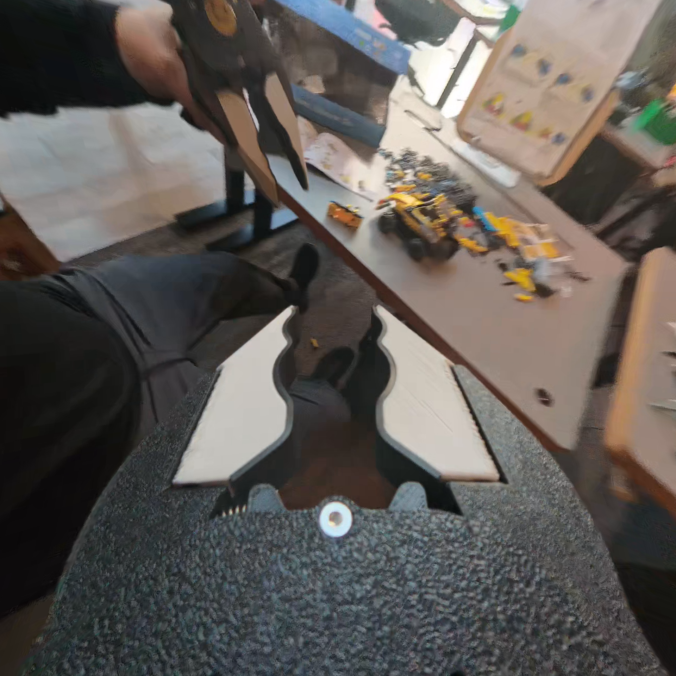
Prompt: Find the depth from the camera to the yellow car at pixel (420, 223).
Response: About 549 mm.

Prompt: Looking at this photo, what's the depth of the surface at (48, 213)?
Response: About 1089 mm.

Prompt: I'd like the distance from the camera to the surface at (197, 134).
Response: About 1525 mm.

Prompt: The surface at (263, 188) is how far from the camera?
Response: About 287 mm.

